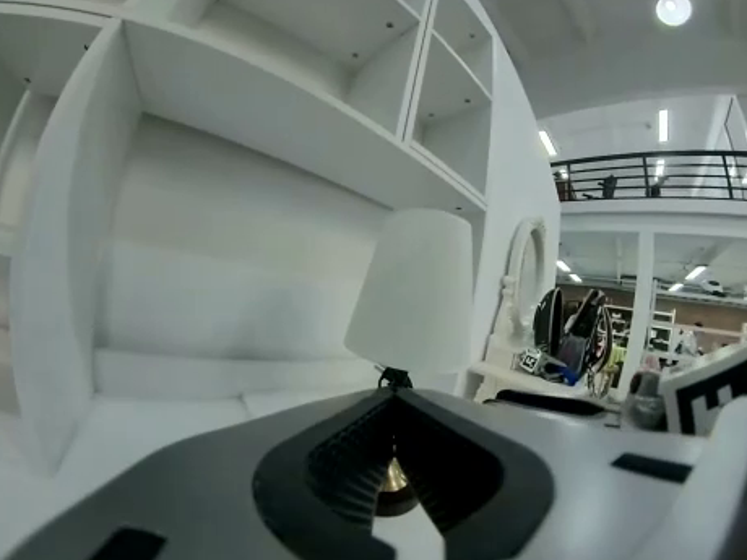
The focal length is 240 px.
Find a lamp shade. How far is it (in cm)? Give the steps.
Location: (413, 286)
Opposite edges: (399, 368), (444, 211)
Size in the image = sqrt((444 - 399)^2 + (368 - 211)^2) = 163 px
Actual size: about 18.0 cm
Depth = focal length * actual size / size in the image = 240 * 18.0 / 163 = 26.5 cm
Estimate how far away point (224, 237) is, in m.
0.440
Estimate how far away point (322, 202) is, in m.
0.573
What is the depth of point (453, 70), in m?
0.521
